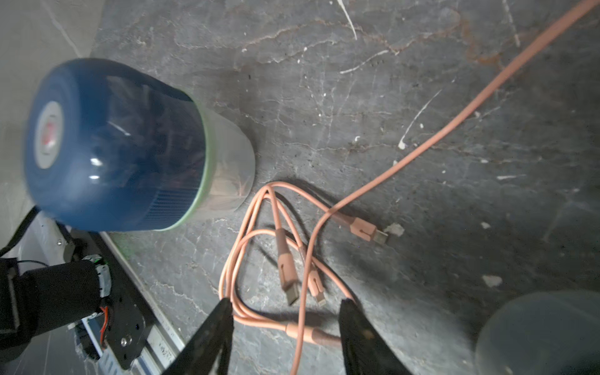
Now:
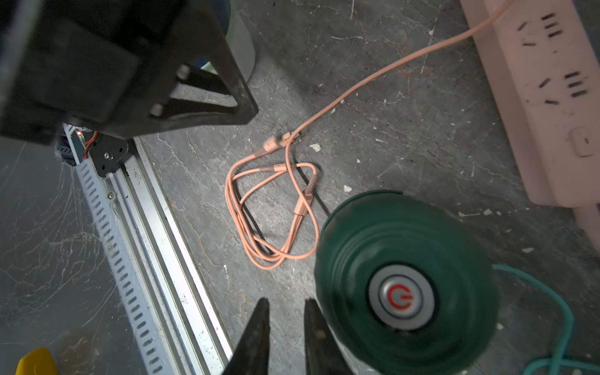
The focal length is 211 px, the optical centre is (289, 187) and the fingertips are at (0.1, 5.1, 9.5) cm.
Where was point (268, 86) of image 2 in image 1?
[283, 172]
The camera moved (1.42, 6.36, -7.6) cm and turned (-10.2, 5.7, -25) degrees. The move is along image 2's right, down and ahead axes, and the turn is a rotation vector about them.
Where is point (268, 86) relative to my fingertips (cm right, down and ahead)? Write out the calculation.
Same point in image 1: (283, 172)
Lens distortion: small, but non-square pixels can throw off triangulation
Depth by eye ~ 23.8 cm
Right of the camera ~ -2.3 cm
Down from the camera ~ -10.7 cm
From the fingertips = (right, down, depth) - fingertips = (-2.3, -10.7, 23.8) - (0.1, 5.1, 9.5) = (-2.4, -15.8, 14.3) cm
Between the fingers? no
